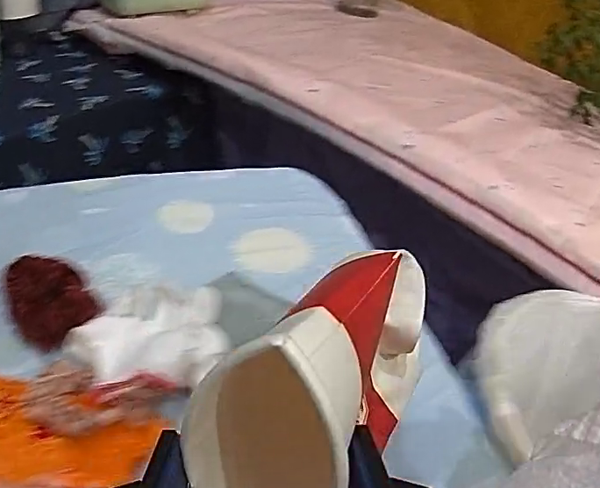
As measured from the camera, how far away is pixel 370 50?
870mm

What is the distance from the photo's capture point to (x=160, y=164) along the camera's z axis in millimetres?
864

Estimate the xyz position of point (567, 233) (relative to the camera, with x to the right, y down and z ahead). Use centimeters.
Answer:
(25.3, -1.5, 46.6)

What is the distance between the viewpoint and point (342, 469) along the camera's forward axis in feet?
0.33

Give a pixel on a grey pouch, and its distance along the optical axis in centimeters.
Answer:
(253, 303), 37.6 centimeters

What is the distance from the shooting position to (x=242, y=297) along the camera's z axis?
0.38m

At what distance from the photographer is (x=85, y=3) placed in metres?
0.94

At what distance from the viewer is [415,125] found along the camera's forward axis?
0.59 m

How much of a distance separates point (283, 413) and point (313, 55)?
2.520ft

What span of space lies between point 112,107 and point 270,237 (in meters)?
0.42

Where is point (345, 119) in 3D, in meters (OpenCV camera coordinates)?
(0.052, -0.140, 0.596)

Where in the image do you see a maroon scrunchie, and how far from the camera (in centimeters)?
[46, 307], 31.6 centimeters

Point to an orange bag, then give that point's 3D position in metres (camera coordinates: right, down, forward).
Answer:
(16,465), at (-0.142, 0.109, 0.226)

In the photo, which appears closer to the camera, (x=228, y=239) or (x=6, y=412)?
(x=6, y=412)

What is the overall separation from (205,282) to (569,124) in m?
0.65

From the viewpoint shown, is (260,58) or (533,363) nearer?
(533,363)

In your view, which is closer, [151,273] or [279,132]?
[151,273]

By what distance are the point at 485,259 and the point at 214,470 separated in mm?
607

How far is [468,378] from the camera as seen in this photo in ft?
1.19

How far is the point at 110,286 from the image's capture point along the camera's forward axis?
1.241 feet
